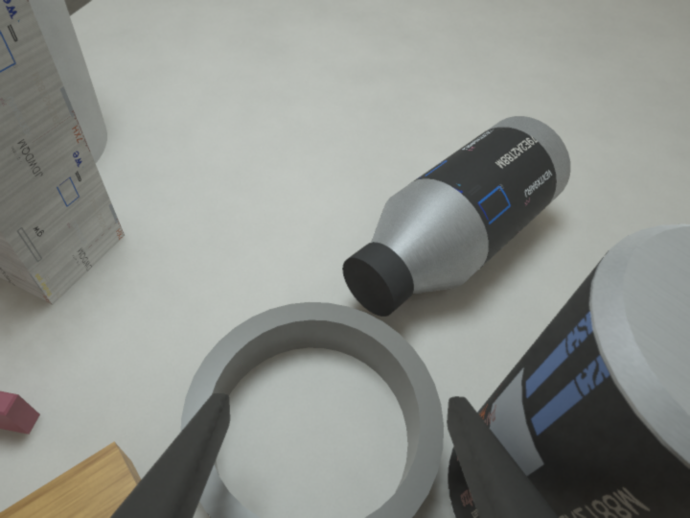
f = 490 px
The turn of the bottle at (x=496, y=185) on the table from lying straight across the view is 45 deg.
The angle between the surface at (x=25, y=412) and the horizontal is 90 deg.
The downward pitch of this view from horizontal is 52 deg.
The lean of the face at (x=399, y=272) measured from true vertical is 55 deg.
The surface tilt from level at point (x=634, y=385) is 45 deg.
